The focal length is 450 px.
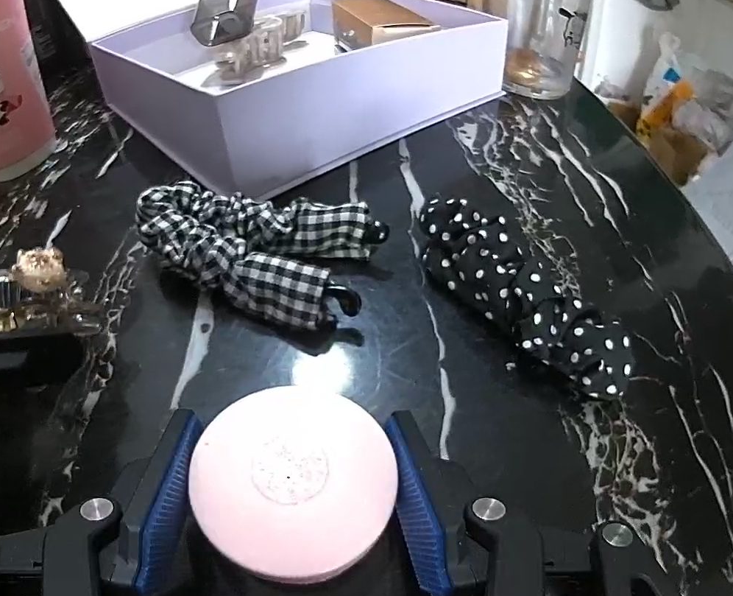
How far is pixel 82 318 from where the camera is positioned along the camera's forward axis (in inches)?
5.14

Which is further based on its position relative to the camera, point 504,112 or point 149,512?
point 504,112

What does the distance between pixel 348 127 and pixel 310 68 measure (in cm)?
4.2

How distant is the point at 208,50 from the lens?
339 mm

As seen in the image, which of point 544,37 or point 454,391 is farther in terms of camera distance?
point 544,37

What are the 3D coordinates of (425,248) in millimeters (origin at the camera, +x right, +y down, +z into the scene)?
(25, -20, 186)

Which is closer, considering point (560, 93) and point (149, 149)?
point (149, 149)

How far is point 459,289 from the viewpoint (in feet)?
0.529

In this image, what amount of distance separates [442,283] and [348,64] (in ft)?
0.369

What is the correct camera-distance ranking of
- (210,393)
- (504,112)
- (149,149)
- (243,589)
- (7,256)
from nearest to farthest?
1. (243,589)
2. (210,393)
3. (7,256)
4. (149,149)
5. (504,112)

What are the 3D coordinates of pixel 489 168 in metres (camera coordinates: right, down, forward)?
(0.067, -0.068, 0.230)

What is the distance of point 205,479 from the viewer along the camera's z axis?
0.094 metres

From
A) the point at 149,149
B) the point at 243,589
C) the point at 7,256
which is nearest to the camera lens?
the point at 243,589

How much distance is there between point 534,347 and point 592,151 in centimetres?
18.1

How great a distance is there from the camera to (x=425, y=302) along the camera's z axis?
16.7cm

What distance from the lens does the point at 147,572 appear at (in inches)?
2.43

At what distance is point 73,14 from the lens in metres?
0.270

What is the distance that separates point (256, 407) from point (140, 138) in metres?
0.233

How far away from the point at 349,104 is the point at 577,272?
13.1cm

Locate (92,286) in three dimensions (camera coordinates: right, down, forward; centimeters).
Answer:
(-11.7, -0.5, 16.9)

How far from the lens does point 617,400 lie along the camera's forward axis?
13.9 centimetres

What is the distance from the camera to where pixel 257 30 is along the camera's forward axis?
299 millimetres

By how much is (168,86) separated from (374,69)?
10.1 cm
